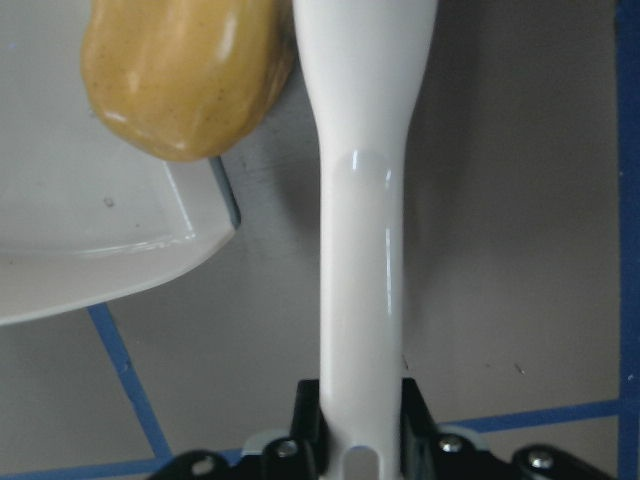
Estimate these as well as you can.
Input: whether pixel 365,350 is farther from the viewer than pixel 215,376
A. No B. Yes
Output: A
Input: whether pixel 130,18 is farther from the viewer than pixel 115,258
A. Yes B. No
Output: B
Input: Is pixel 0,176 more distant from the camera than 43 cm?
A. No B. Yes
Output: A
Input: Tell me if pixel 18,220 is beyond 12 cm from the camera.
A. No B. Yes
Output: B
Input: From the camera, how far is pixel 594,353?
A. 9.8 cm B. 4.5 cm C. 21.5 cm D. 2.0 cm
Output: C
Input: Report the point-to-point distance between pixel 130,18 and pixel 18,220.
A. 6.9 cm B. 4.2 cm C. 19.2 cm D. 11.5 cm
Output: D
